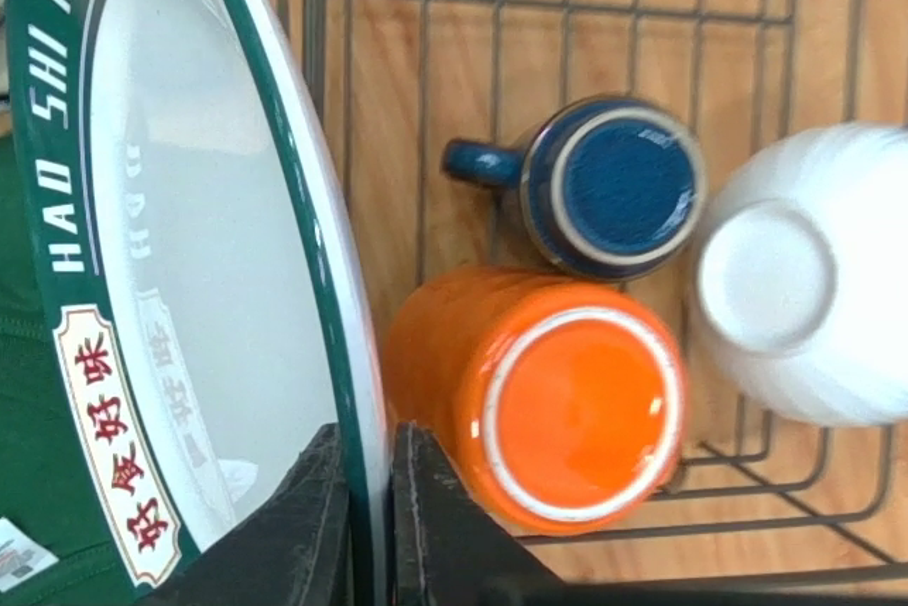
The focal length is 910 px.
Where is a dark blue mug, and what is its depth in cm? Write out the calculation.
Pixel: (614, 185)
Endpoints: (557, 113), (608, 278)
Apparent size = sqrt((608 - 557)^2 + (278 - 113)^2) = 173 px
Real size ≈ 5.8 cm
Distance = focal length * real size / apparent size = 910 * 5.8 / 173 = 30.5 cm
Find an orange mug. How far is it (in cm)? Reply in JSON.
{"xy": [551, 397], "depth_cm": 28.7}
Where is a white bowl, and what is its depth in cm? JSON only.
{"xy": [859, 270], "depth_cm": 30.8}
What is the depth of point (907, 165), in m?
0.307
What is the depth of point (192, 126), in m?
0.194
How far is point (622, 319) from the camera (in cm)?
28.9
